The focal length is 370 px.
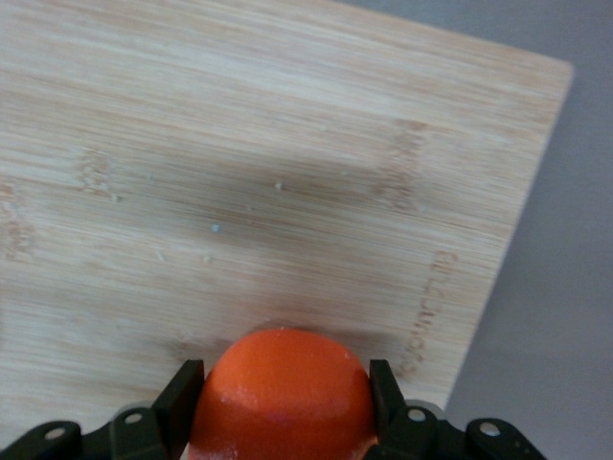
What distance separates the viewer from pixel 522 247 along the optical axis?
0.576 ft

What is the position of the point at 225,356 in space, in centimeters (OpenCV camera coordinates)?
(-3.3, 4.8, 14.4)

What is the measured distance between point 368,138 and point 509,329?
0.405 feet

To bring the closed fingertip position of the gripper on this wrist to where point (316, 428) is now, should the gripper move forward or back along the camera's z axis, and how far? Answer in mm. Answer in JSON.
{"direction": "back", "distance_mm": 43}

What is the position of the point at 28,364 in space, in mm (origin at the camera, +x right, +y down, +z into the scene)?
(-136, 63, 178)

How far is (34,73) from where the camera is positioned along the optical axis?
140 millimetres

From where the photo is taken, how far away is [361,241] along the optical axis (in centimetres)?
16.1

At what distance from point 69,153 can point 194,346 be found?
0.100 m

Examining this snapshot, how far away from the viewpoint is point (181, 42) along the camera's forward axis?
138mm

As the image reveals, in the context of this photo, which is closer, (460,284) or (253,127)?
(253,127)

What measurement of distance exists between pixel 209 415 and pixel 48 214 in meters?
0.109

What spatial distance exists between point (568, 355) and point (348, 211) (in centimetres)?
14.5

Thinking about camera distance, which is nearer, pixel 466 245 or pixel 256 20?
pixel 256 20

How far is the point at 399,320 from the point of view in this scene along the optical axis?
0.566 ft

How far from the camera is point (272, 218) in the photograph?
15.8 centimetres

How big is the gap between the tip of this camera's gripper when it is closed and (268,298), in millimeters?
34

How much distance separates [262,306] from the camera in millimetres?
170

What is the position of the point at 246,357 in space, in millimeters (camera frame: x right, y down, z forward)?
(-23, 46, 137)

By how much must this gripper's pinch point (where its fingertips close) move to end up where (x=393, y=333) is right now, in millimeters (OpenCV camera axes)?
(50, -15, 10)

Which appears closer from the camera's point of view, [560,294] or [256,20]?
[256,20]

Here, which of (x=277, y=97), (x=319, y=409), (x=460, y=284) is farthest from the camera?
(x=460, y=284)

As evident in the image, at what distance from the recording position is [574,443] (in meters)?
0.210

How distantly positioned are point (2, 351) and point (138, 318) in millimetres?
69

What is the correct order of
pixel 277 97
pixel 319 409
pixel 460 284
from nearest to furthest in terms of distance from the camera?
pixel 319 409
pixel 277 97
pixel 460 284

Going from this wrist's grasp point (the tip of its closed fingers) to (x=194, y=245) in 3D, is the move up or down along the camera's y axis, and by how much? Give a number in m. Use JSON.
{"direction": "up", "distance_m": 0.057}

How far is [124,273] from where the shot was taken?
0.165 m

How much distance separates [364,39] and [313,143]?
43mm
